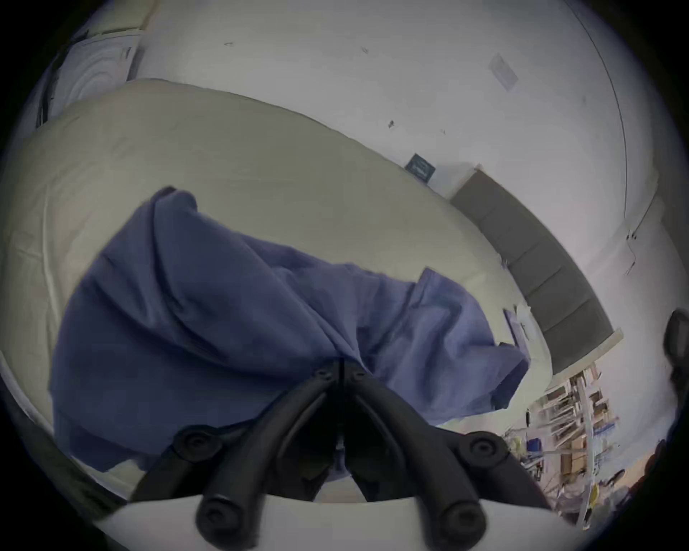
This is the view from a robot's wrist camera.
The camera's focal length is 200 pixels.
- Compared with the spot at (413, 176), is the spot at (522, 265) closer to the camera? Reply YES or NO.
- YES
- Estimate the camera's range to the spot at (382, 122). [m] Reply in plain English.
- The depth of the spot at (382, 122) is 0.849 m.
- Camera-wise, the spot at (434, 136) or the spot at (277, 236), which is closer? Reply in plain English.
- Between the spot at (434, 136) and the spot at (277, 236), the one more in the foreground is the spot at (277, 236).
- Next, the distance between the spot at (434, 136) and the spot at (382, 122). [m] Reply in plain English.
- The distance of the spot at (434, 136) from the spot at (382, 122) is about 0.314 m.
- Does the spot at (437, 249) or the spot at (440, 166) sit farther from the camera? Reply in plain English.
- Of the pair the spot at (437, 249) and the spot at (440, 166), the one farther out is the spot at (440, 166).
